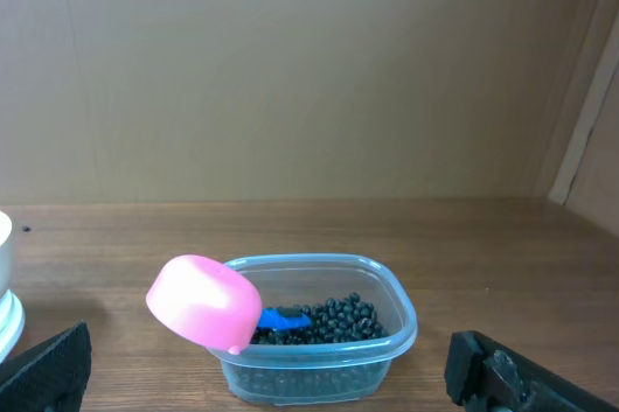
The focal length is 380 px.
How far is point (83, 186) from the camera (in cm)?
61.5
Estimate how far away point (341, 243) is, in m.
0.517
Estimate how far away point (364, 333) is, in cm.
30.7
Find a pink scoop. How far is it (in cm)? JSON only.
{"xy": [202, 298], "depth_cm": 21.8}
